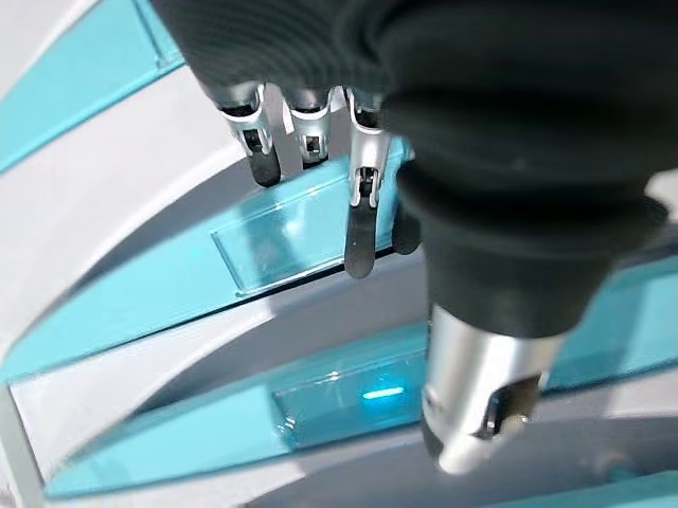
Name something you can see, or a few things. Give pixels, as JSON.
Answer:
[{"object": "blue drawer", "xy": [297, 238]}]

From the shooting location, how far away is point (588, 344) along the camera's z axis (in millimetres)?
91

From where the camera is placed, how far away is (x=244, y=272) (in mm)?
112
